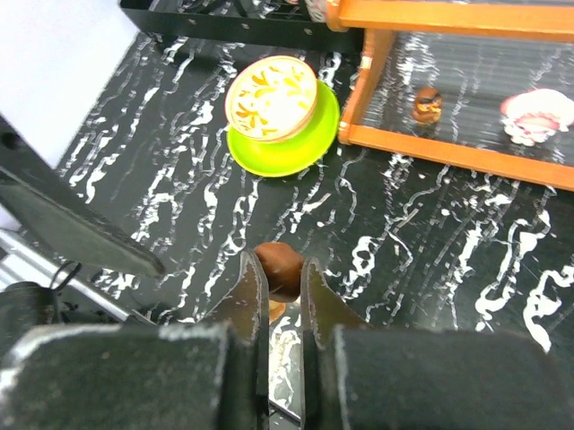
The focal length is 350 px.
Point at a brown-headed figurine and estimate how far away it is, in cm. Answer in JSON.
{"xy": [427, 109], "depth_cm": 35.5}
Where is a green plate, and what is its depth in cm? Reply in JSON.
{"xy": [272, 160], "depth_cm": 45.2}
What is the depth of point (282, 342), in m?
0.383
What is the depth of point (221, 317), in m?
0.083
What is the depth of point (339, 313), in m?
0.087
